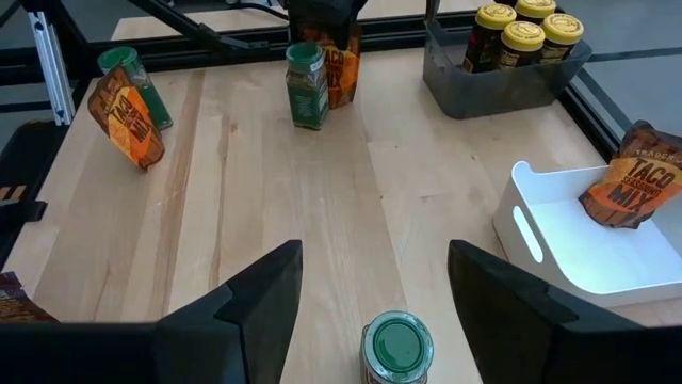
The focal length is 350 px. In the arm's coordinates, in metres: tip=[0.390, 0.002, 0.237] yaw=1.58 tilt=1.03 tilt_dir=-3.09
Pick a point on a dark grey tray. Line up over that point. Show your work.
Dark grey tray: pixel (501, 91)
Going straight down, the gripper lands at: (373, 356)
Gap right in the image ≈ 0.187 m
Gap up in the image ≈ 0.337 m
Image right, in the arm's axes = (cos(yaw), sin(yaw)) = (cos(1.58), sin(1.58)) = (-0.009, 1.000)
Image up, in the arm's axes = (-sin(yaw), cos(yaw)) = (-1.000, -0.009)
Move = gap right × image right + gap up × image up = 0.187 × (-0.009, 1.000) + 0.337 × (-1.000, -0.009) = (-0.339, 0.184) m
Target = tip + move = (0.390, 0.002) + (-0.339, 0.184) = (0.051, 0.186) m
Distance to move = √((-0.339)² + 0.184²) = 0.386 m
Lined up to begin with (within 0.02 m)? 0.386 ≥ 0.02, so no
